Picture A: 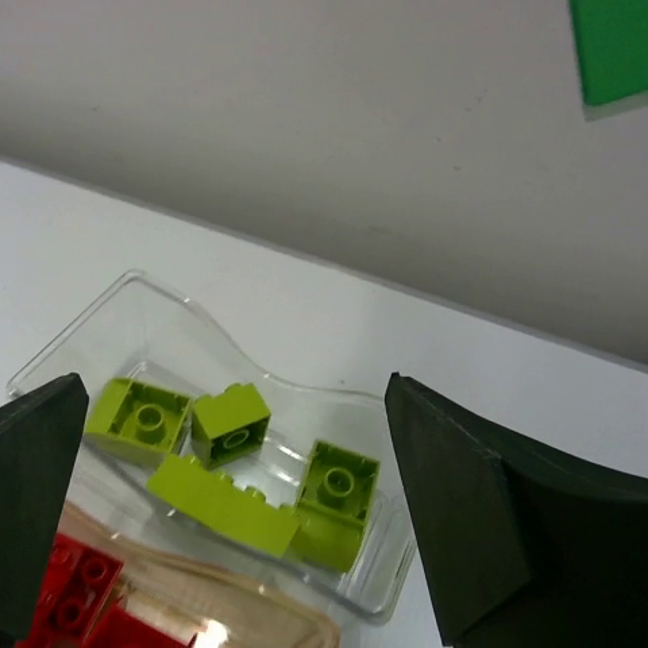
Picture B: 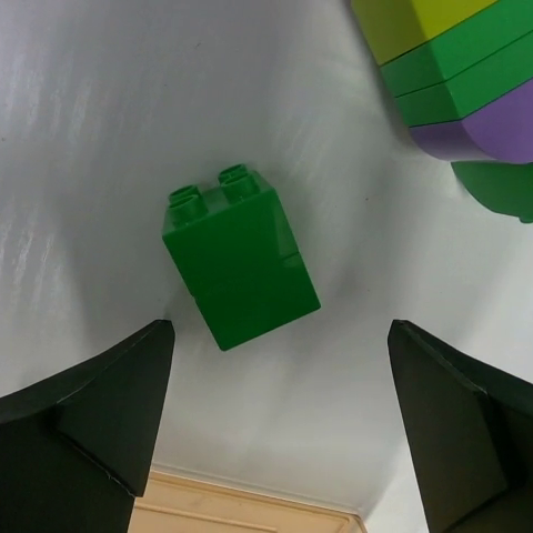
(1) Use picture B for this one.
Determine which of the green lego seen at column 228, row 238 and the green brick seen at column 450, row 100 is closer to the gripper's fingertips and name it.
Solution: the green lego
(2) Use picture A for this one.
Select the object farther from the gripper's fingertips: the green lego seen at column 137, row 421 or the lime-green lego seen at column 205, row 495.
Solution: the green lego
